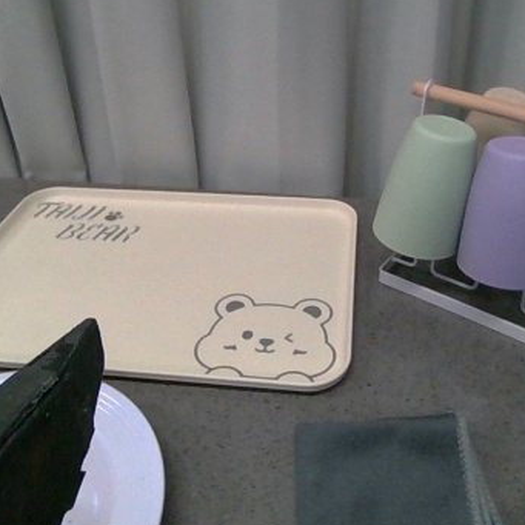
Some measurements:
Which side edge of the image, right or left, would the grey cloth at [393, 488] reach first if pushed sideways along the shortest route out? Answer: Right
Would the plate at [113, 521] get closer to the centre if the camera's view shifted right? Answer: No
